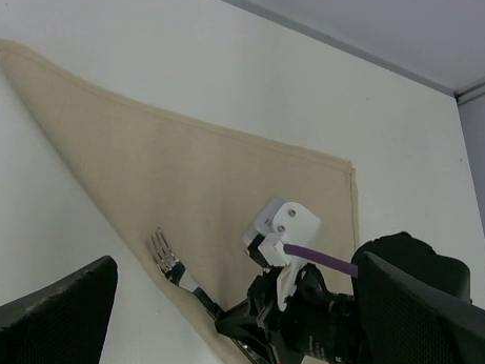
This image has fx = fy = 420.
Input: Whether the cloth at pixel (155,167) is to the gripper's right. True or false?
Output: false
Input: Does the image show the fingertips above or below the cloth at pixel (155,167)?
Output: below
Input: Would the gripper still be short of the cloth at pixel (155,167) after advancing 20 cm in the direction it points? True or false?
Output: true
